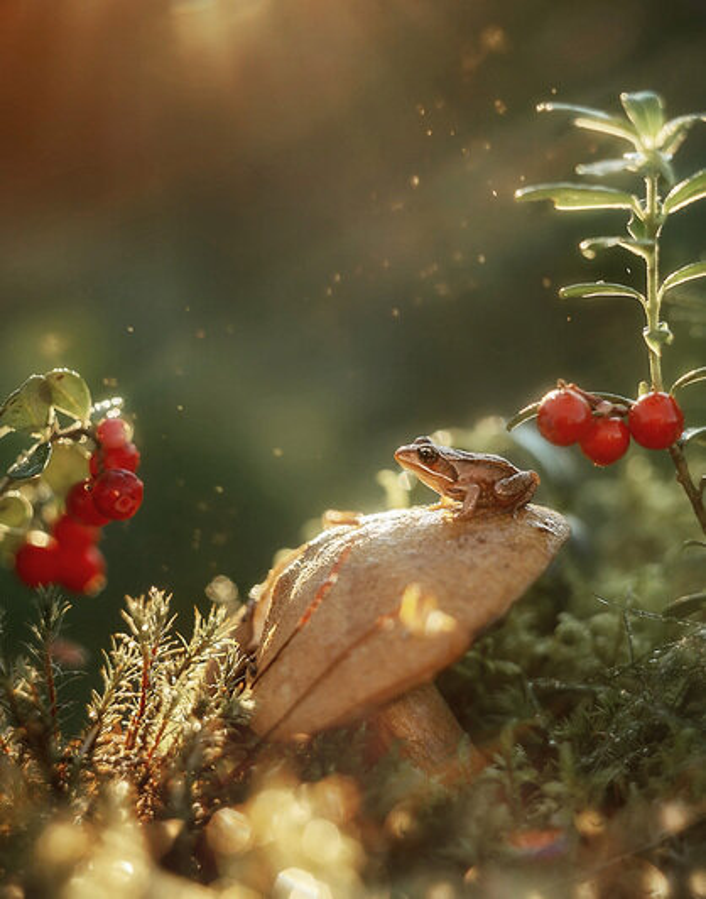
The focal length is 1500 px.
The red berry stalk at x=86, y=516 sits 221 millimeters from the camera.
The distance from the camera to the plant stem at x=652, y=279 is 229 millimeters.
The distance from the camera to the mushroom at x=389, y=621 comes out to 208 millimeters.
